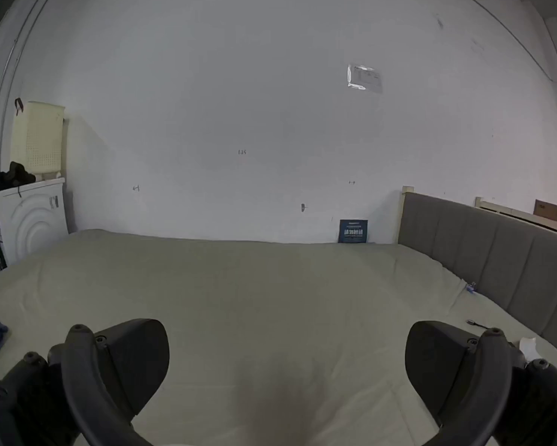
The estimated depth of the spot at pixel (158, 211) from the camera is 1103 millimeters.
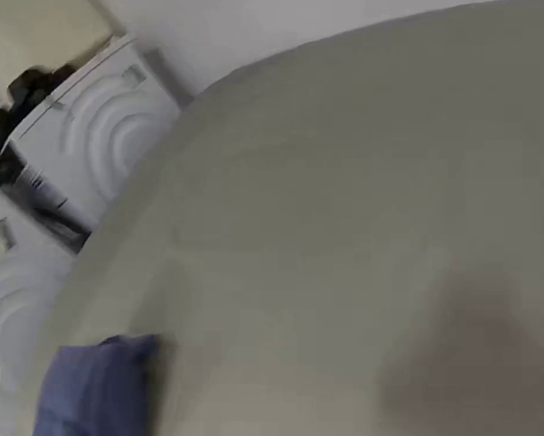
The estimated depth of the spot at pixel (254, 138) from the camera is 521 millimeters.
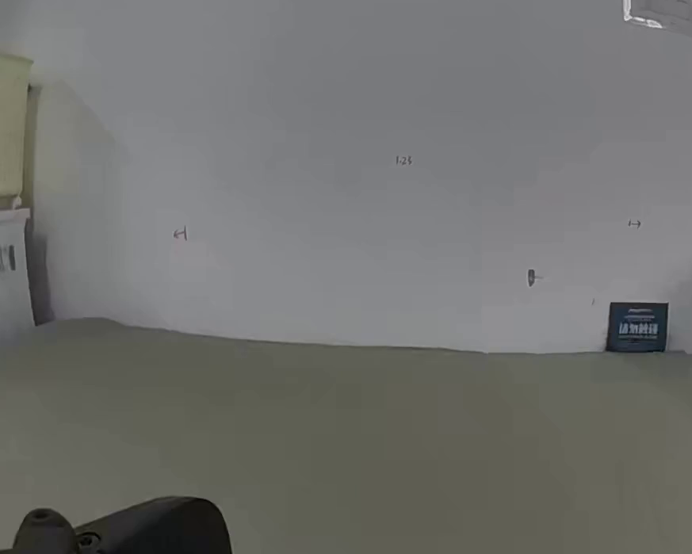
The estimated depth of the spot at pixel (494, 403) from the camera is 754 millimeters.
